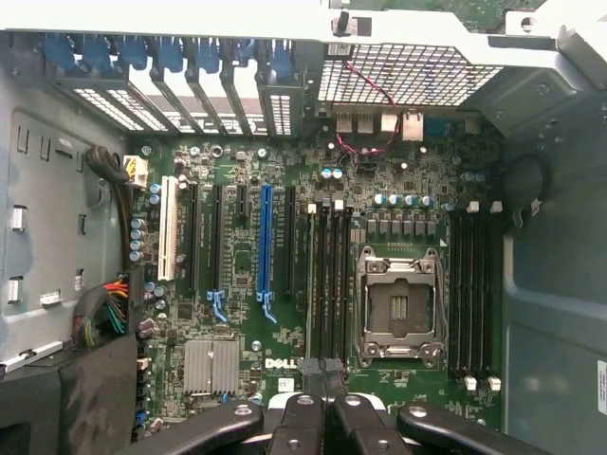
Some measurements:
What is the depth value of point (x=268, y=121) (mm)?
Approx. 282 mm.
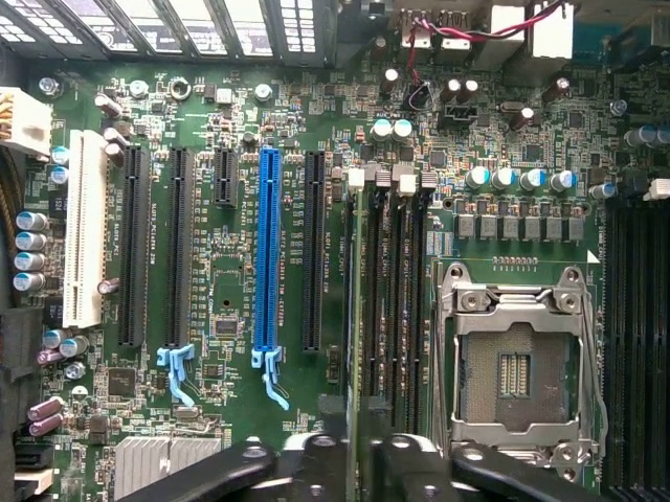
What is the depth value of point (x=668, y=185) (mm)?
Approx. 179 mm.
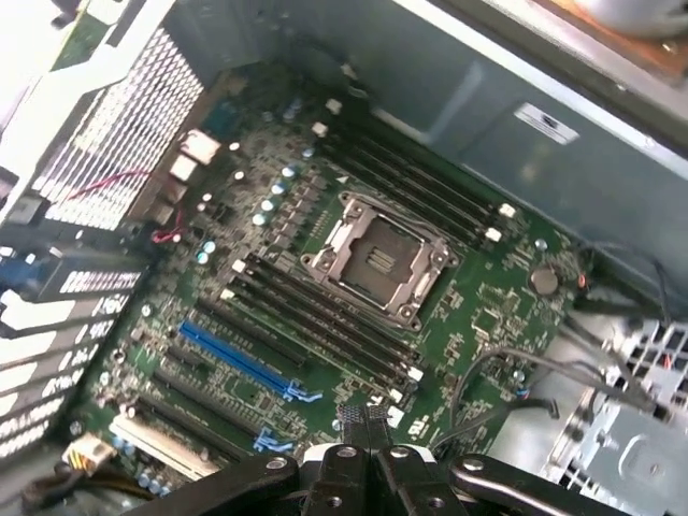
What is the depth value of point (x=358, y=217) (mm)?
Approx. 314 mm.
